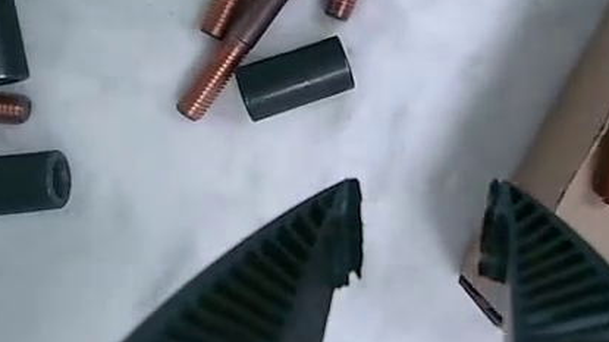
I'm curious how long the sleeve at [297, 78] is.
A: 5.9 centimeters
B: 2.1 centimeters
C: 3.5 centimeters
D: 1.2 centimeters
C

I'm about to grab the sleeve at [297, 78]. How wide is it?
1.8 centimeters

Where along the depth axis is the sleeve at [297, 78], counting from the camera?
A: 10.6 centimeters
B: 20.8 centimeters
B

